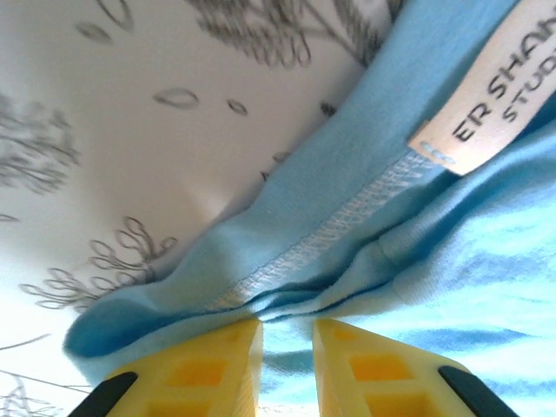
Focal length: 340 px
Which side of the frame, left or right, is free of the blue shirt located at 469,252? left
If this photo were cropped to just its left half, would most of the blue shirt located at 469,252 survive the crop? no
